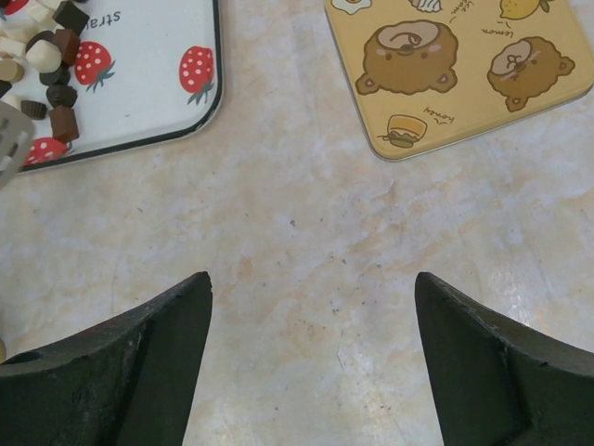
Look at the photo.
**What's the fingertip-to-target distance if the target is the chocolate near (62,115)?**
about 0.398 metres

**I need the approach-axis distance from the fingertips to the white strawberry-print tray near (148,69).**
about 0.309 metres

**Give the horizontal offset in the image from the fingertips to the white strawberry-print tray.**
left by 0.177 metres

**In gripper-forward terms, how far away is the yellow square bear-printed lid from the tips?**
about 0.232 metres

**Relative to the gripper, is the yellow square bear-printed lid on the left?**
no

